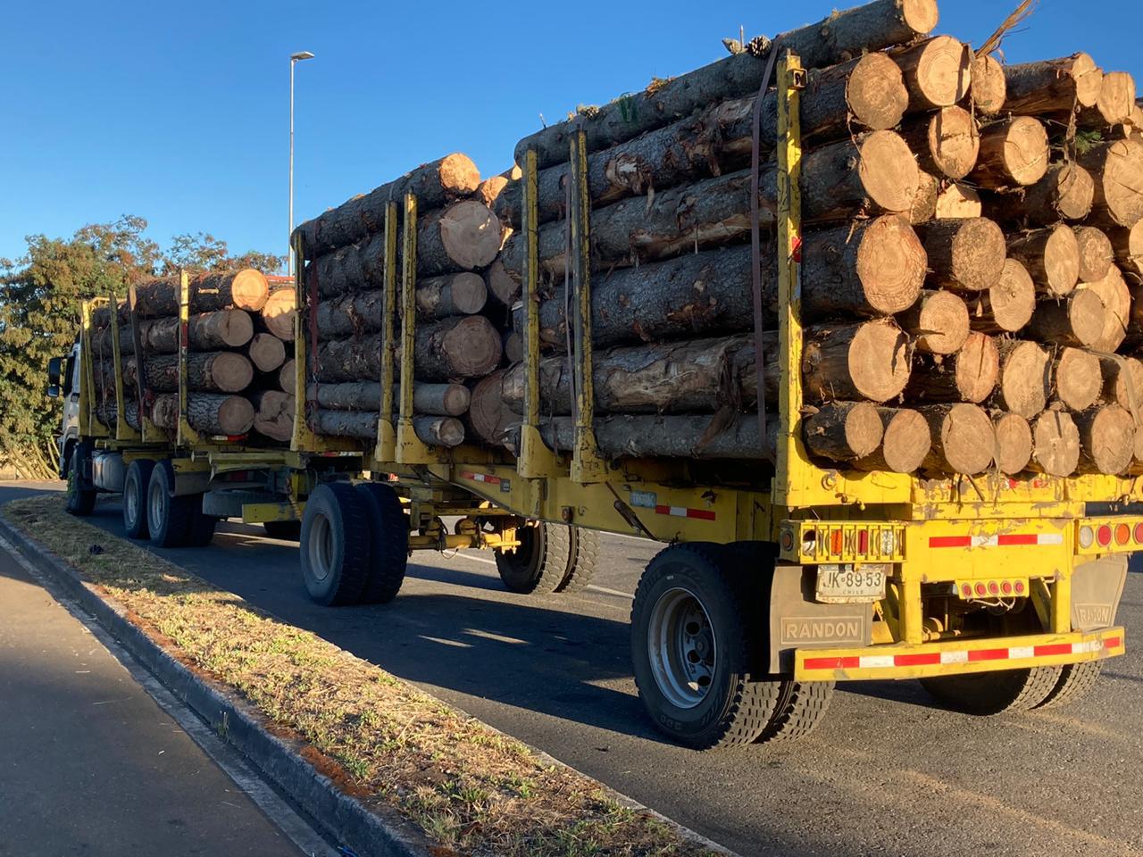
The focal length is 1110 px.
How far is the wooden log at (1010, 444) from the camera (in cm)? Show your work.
Edges: (1011, 413), (1014, 475)
Real size ≈ 29.8 cm
Size in the image = √((1014 - 1011)² + (475 - 413)²) = 62 px
Depth = focal length · real size / size in the image = 1110 · 29.8 / 62 = 533.5 cm
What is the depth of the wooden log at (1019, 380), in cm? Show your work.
Edges: (1024, 340), (1025, 418)
Real size ≈ 38.1 cm
Size in the image = √((1025 - 1024)² + (418 - 340)²) = 78 px
Depth = focal length · real size / size in the image = 1110 · 38.1 / 78 = 542.2 cm
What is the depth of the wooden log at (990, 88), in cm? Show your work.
Edges: (989, 54), (984, 116)
Real size ≈ 29.7 cm
Size in the image = √((989 - 984)² + (116 - 54)²) = 62 px
Depth = focal length · real size / size in the image = 1110 · 29.7 / 62 = 531.7 cm
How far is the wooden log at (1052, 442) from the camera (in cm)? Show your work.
Edges: (1055, 409), (1055, 477)
Real size ≈ 34.1 cm
Size in the image = 477 - 409 = 68 px
Depth = focal length · real size / size in the image = 1110 · 34.1 / 68 = 556.6 cm
